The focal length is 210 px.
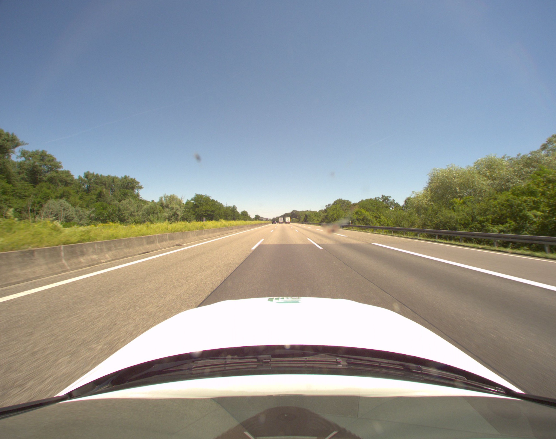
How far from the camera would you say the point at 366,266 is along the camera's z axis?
6.72m

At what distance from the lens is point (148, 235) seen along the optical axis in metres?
11.5

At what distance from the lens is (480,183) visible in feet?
70.6

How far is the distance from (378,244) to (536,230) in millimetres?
7788

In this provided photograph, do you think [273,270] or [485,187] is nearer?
[273,270]

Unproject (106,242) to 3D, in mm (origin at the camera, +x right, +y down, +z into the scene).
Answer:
(-7001, 934, 8295)

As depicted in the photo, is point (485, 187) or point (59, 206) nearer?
point (485, 187)

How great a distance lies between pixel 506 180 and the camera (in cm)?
2097

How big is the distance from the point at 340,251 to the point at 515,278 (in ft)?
18.1

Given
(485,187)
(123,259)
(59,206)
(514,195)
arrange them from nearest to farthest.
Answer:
(123,259) < (514,195) < (485,187) < (59,206)

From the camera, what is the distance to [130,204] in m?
56.9

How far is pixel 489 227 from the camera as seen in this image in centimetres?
1212

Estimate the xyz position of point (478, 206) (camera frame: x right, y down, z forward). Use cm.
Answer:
(1532, -92, 1618)

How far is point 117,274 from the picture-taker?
6.09m

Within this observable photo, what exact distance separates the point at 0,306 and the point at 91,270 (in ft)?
8.97

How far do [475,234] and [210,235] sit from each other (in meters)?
19.3

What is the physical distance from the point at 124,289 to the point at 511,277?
9686 millimetres

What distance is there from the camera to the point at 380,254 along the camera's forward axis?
359 inches

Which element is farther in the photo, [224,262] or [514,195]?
[514,195]

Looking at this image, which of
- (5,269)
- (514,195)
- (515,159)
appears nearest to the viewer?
(5,269)

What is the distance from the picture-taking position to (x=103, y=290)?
4.68m

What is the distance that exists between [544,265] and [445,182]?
20.4 m

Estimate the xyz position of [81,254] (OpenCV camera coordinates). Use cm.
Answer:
(-699, 127, 725)
